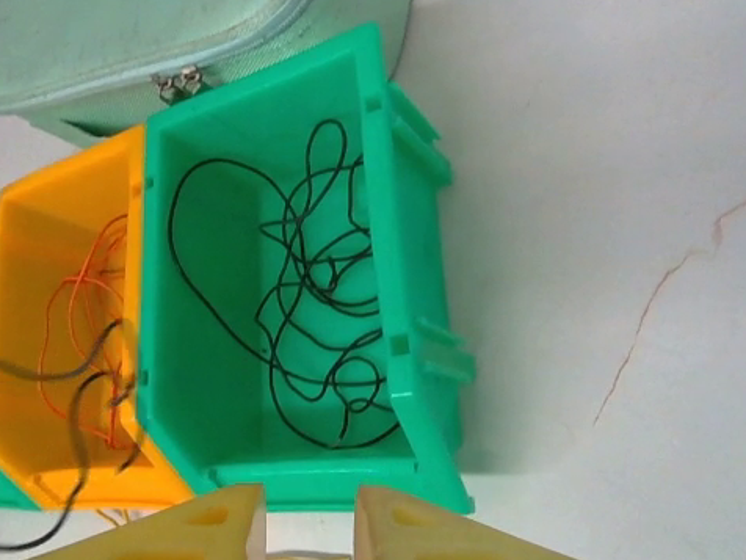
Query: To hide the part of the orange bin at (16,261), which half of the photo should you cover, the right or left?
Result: left
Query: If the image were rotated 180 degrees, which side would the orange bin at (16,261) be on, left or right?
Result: right
